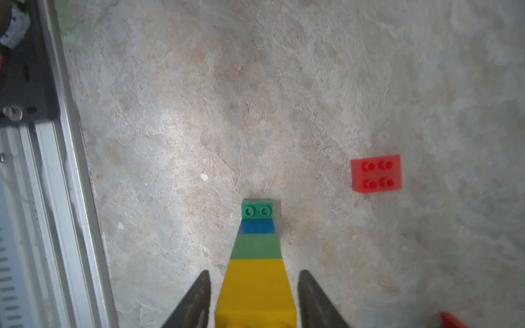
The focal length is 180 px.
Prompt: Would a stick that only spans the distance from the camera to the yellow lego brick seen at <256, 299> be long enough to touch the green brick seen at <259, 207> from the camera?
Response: No

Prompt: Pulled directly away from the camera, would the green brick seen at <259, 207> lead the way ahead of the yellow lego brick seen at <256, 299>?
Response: Yes

